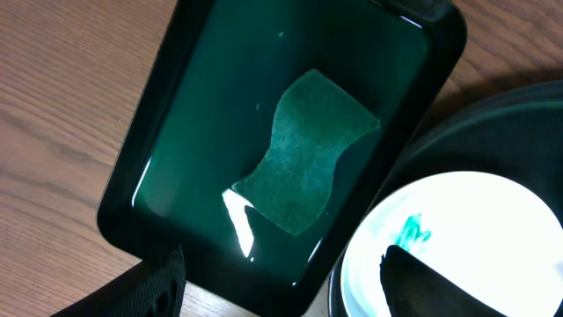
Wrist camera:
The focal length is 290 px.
What's the camera depth reading for the spot at (194, 25)? Roughly is fine.
About 23 cm
What depth would a depth sensor at the camera report for the spot at (32, 207)? Roughly is fine.
About 27 cm
Would you say the spot at (198, 215) lies more than 40 cm from where the camera is? Return a boolean.
False
What's the distance from my viewpoint to the spot at (493, 80)? Roughly is fine.
About 23 cm
Please report the distance between the lens and the spot at (462, 133). Roughly is fine.
About 24 cm
how far is the spot at (198, 215) from the spot at (462, 133) in real life
Roughly is fine.
About 24 cm
What's the spatial distance between the spot at (32, 207) and the spot at (153, 271)? Roughly is fine.
About 29 cm
Kindly provide the distance between the spot at (493, 80) and the spot at (194, 25). Roughly is fine.
About 25 cm
